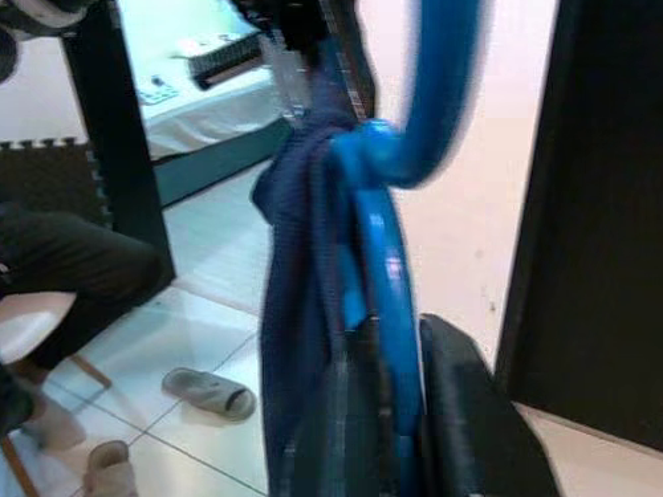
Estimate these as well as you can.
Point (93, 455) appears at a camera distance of 1.130 m.
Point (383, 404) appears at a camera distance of 0.074 m.
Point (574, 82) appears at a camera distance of 0.840 m.
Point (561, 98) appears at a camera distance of 0.832 m.
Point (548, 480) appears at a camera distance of 0.067 m.
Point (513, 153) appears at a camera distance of 0.891 m.
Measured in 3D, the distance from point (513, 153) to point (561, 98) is 0.111 m.
